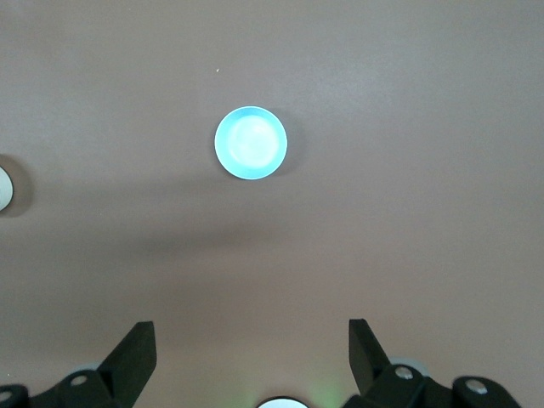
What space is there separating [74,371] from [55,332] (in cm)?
9.9

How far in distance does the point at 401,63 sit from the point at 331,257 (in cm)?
36.5

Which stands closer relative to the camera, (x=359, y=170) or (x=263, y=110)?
(x=263, y=110)

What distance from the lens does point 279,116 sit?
22.67 inches

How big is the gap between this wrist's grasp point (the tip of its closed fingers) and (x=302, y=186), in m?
0.454

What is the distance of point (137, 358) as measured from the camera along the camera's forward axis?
0.426 ft

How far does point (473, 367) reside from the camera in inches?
26.65

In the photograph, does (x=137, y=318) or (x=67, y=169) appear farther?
(x=137, y=318)

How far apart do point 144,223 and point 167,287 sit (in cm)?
13.8

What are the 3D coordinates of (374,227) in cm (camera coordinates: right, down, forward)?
(18.8, 4.1, 61.5)

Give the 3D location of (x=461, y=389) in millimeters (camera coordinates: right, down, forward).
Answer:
(54, 53, 94)

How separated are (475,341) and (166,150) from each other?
71.7 cm

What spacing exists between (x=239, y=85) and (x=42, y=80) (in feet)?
1.140

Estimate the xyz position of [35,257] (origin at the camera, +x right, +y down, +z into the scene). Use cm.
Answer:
(-47.9, 10.5, 65.3)

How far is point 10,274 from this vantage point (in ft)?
2.174

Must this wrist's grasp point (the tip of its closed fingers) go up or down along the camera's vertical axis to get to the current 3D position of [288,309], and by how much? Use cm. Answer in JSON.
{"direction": "down", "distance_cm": 15.0}

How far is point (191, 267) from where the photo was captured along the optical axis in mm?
646

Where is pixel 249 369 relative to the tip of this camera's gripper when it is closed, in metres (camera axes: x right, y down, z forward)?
(-0.042, 0.289, 0.533)

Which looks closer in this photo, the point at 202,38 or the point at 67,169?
the point at 202,38

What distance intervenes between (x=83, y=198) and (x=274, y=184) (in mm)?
364

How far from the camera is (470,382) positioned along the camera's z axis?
0.097 meters

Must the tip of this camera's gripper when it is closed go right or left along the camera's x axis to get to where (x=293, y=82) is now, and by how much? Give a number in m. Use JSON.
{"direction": "right", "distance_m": 0.044}

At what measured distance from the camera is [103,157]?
1.977 ft

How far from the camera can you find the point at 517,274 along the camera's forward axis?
627mm

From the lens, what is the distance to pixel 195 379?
0.706 m
